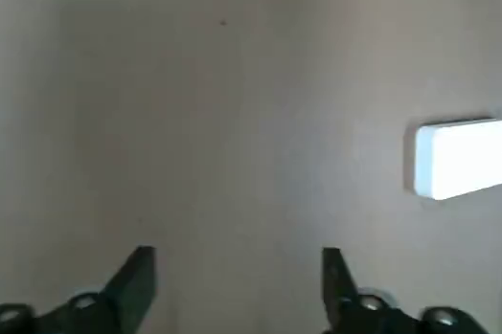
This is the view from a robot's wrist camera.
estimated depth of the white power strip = 456 mm.
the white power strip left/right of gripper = Right.
